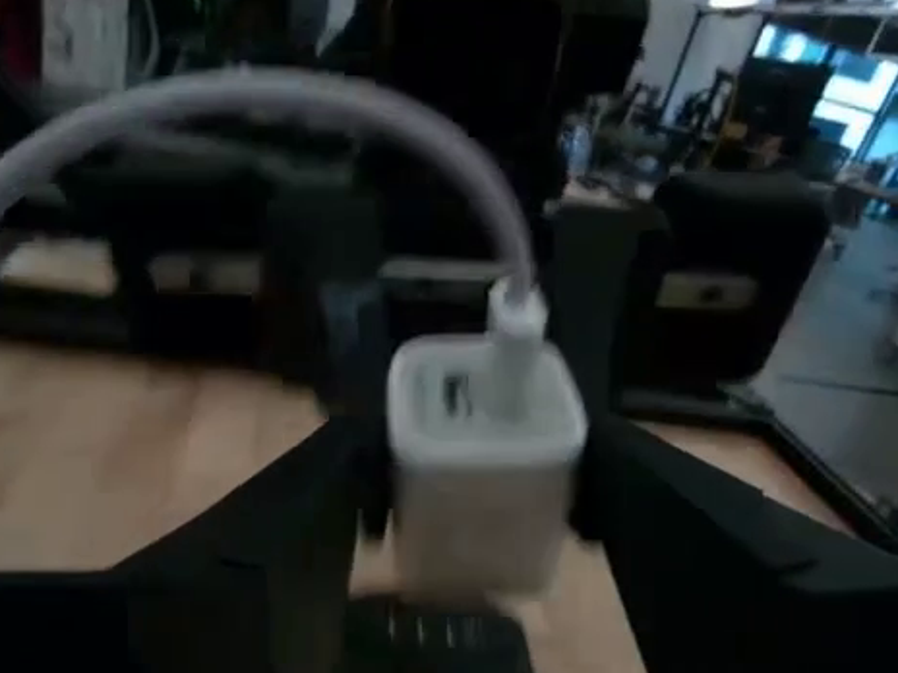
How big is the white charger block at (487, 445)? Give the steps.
True size: about 4.4 cm
Edges: (484, 338), (492, 591)
Size in pixels = sqrt((492 - 484)^2 + (591 - 338)^2) = 253 px
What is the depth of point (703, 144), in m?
4.073
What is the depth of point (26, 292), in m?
0.490
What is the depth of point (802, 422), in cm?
279.4
